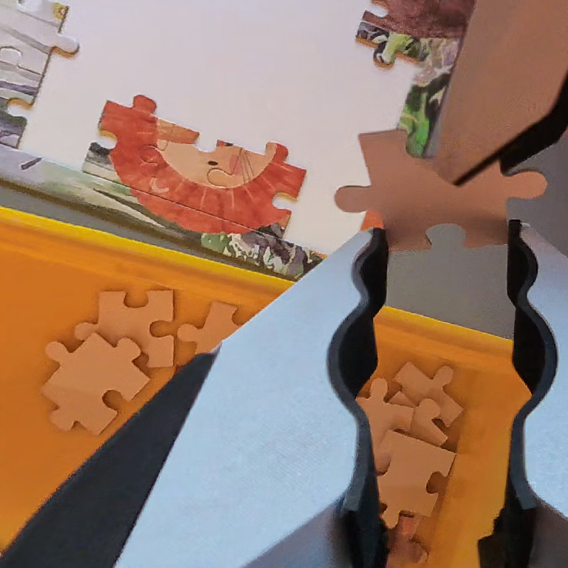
**Question:** I'd like to know which is nearer the camera: the spot at pixel column 535, row 181 or the spot at pixel column 391, row 340.
1) the spot at pixel column 535, row 181 2) the spot at pixel column 391, row 340
**Answer:** 1

**Question:** Need the closer of the spot at pixel column 337, row 555 and the spot at pixel column 346, row 377 to the camera.
1) the spot at pixel column 337, row 555 2) the spot at pixel column 346, row 377
**Answer:** 1

**Question:** Please report the distance between the lens and the spot at pixel column 497, row 374.
1) 22.9 centimeters 2) 14.2 centimeters 3) 36.9 centimeters 4) 8.8 centimeters
**Answer:** 1

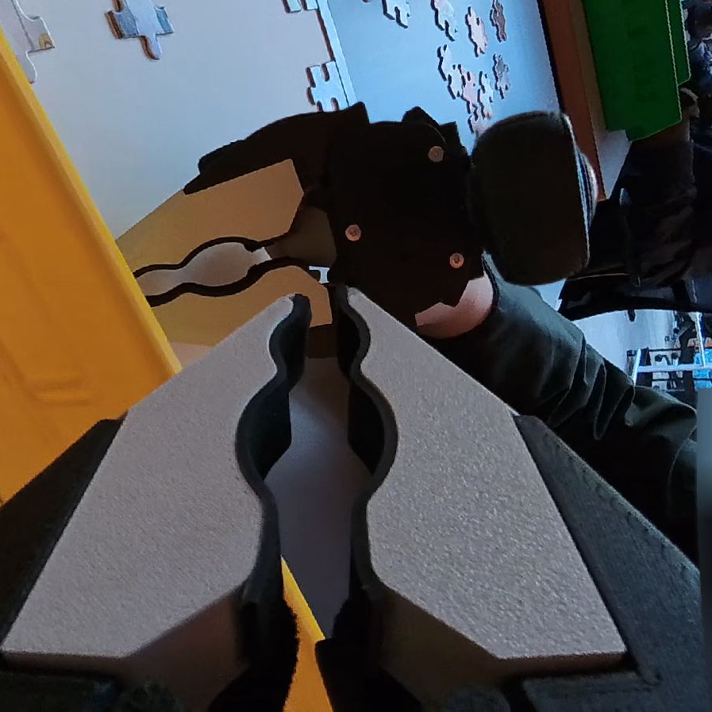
**Question:** I'd like to know which is nearer the camera: the spot at pixel column 144, row 110 or the spot at pixel column 317, row 470.
1) the spot at pixel column 317, row 470 2) the spot at pixel column 144, row 110
**Answer:** 2

**Question:** Need the closer of the spot at pixel column 690, row 152 and the spot at pixel column 439, row 13 to the camera.
1) the spot at pixel column 439, row 13 2) the spot at pixel column 690, row 152
**Answer:** 1

**Question:** Please report the distance between the lens and the spot at pixel column 498, row 586.
1) 1.6 centimeters 2) 7.2 centimeters 3) 3.4 centimeters
**Answer:** 2

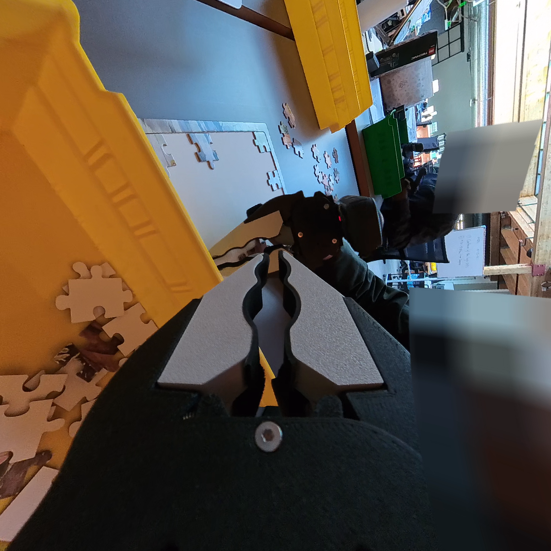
**Question:** I'd like to know which is nearer the camera: the spot at pixel column 541, row 36 or the yellow bin at column 119, row 208.
1) the yellow bin at column 119, row 208 2) the spot at pixel column 541, row 36
**Answer:** 1

**Question:** Need the closer of the spot at pixel column 108, row 349 and the spot at pixel column 540, row 28 to the camera.
1) the spot at pixel column 540, row 28 2) the spot at pixel column 108, row 349
**Answer:** 2

**Question:** Please report the distance between the lens and the spot at pixel column 377, row 272.
1) 424.7 centimeters 2) 1995.5 centimeters 3) 4325.3 centimeters 4) 920.6 centimeters
**Answer:** 1

